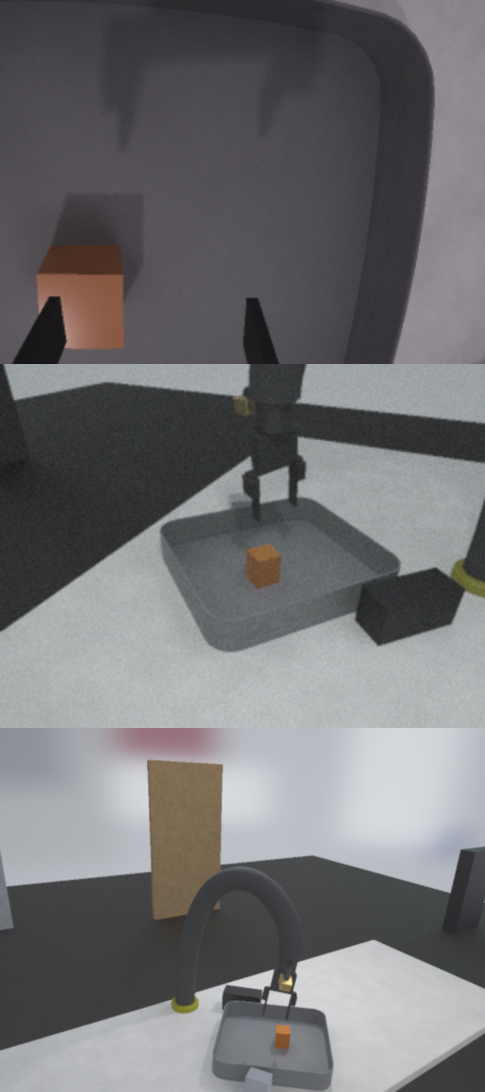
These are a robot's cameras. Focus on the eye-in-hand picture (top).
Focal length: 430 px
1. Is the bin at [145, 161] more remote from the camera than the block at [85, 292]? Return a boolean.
True
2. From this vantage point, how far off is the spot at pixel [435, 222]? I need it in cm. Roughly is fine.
Depth: 30 cm.
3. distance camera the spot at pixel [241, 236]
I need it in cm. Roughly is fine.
Close to 26 cm.
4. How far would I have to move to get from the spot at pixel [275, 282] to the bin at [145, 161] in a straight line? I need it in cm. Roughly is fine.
Straight line: 11 cm.
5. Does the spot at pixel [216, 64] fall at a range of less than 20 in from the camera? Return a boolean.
True
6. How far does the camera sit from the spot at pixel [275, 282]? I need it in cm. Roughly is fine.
Maybe 27 cm.
